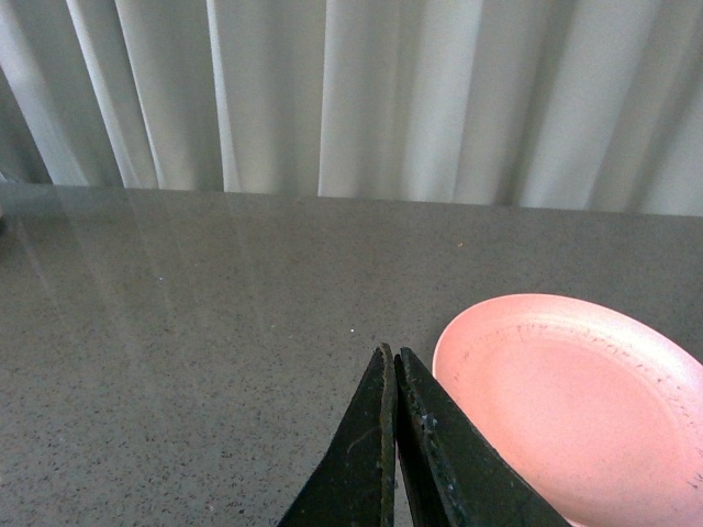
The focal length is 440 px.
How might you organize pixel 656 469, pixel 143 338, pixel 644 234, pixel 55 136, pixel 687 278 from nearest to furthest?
pixel 656 469 → pixel 143 338 → pixel 687 278 → pixel 644 234 → pixel 55 136

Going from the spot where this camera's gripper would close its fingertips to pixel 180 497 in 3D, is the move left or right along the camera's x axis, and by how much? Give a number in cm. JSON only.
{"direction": "left", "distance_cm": 12.4}

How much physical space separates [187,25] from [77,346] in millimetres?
425

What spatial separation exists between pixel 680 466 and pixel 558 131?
0.43m

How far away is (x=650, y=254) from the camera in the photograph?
1.806 ft

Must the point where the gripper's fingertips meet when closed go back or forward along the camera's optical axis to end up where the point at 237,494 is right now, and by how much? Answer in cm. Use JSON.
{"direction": "forward", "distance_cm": 19.4}

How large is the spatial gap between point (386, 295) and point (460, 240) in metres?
0.16

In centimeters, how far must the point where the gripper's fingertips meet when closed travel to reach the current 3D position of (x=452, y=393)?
27.2

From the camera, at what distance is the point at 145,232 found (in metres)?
0.61

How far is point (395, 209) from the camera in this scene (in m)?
0.66

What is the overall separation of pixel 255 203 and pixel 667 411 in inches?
22.18

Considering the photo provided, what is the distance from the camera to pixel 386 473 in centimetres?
6.3

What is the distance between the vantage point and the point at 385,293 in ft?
1.58

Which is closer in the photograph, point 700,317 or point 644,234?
point 700,317

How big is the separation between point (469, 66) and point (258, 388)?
450 mm

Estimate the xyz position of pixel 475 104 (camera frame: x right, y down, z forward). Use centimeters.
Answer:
(16.3, -21.7, 57.2)

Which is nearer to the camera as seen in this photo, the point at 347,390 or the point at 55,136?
the point at 347,390

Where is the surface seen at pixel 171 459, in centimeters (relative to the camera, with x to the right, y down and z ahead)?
(-13.1, 13.8, 31.8)

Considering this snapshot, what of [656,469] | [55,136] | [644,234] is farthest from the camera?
[55,136]

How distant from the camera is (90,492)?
0.30 m

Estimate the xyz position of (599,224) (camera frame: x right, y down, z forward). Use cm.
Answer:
(35.3, -6.5, 61.8)

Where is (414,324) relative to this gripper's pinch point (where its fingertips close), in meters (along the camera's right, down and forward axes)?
(0.055, 0.033, 0.338)

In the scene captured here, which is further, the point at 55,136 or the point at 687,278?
the point at 55,136

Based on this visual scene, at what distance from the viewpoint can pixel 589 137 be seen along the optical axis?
0.58 meters

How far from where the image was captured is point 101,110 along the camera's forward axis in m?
0.63

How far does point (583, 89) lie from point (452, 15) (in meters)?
0.19

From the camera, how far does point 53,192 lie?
718mm
